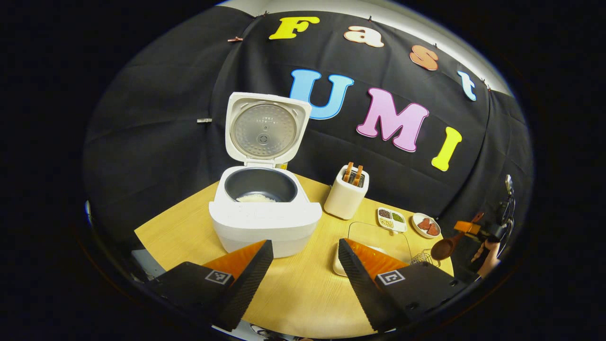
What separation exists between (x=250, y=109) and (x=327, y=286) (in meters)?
0.57

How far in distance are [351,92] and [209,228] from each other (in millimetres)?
865

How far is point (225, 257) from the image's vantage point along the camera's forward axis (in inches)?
3.81

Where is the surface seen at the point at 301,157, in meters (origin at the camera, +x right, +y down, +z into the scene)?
(-0.017, -0.103, 0.817)

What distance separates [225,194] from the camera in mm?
335

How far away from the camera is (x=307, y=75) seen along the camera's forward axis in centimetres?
63.5

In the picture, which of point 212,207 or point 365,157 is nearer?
point 212,207

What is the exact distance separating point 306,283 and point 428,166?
2.833 ft

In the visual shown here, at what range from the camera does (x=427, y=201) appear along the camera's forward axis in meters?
0.72

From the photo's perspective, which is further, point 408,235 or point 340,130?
point 340,130

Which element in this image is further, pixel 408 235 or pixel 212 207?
pixel 408 235

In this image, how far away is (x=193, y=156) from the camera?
2.586ft

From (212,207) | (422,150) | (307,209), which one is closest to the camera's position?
(212,207)

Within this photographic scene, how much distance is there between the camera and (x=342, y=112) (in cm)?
68.1

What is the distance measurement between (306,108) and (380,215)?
56.4 cm

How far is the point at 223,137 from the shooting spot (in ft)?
2.81

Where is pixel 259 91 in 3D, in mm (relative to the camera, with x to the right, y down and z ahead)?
(-257, -531, 713)

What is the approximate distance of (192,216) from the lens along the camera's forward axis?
37.0cm

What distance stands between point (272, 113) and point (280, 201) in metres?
0.32

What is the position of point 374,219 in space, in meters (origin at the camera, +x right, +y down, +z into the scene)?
(0.303, 0.221, 0.582)

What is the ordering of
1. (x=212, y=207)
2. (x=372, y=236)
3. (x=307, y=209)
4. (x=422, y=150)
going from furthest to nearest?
1. (x=422, y=150)
2. (x=372, y=236)
3. (x=307, y=209)
4. (x=212, y=207)

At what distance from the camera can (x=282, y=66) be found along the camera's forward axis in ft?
2.08

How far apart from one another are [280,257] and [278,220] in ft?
0.54
